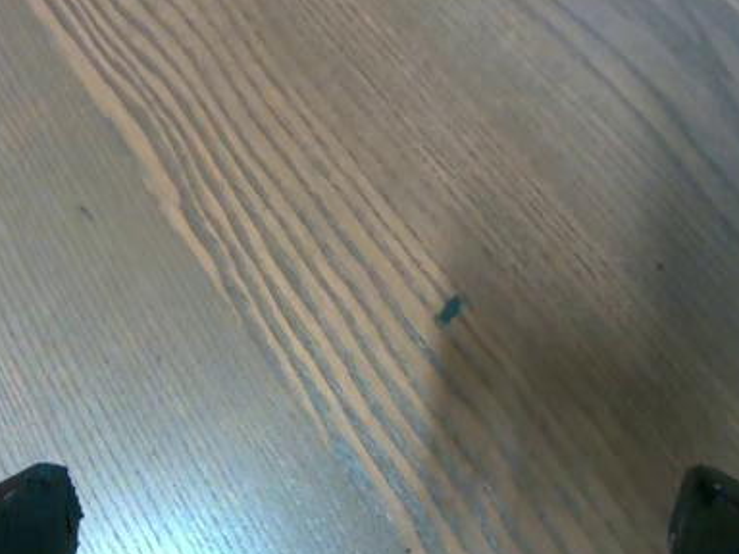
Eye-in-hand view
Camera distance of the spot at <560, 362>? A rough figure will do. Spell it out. twenty-six centimetres
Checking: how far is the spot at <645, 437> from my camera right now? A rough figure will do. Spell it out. twenty-five centimetres
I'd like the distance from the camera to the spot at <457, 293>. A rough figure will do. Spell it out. twenty-seven centimetres
